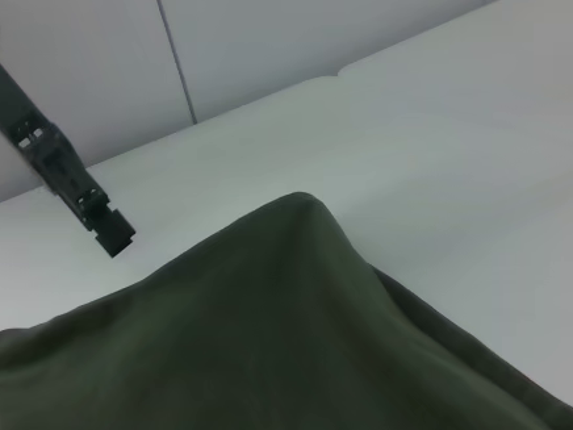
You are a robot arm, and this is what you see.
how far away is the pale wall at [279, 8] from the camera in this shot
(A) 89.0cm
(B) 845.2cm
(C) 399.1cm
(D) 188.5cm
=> A
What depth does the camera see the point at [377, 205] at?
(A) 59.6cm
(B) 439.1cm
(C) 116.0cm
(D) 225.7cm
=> A
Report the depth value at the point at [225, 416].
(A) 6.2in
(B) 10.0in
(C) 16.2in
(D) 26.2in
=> C
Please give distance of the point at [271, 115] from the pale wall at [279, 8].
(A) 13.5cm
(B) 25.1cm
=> A
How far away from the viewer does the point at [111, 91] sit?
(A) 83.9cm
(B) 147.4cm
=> A
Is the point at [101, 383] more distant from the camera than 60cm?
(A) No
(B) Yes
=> A
